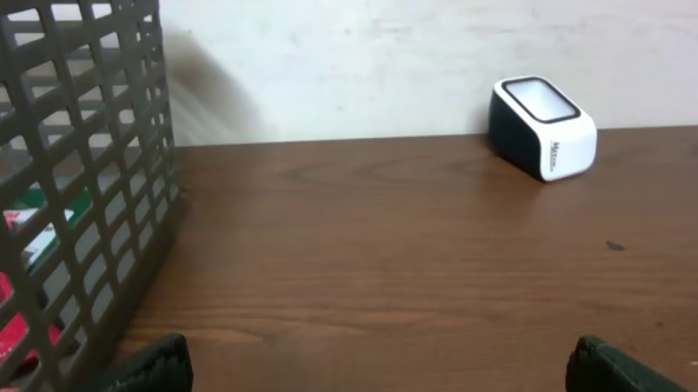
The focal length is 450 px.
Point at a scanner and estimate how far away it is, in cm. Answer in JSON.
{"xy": [543, 127], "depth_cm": 49.2}
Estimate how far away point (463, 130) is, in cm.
63.7
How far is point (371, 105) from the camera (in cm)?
60.5
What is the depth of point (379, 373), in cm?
29.0
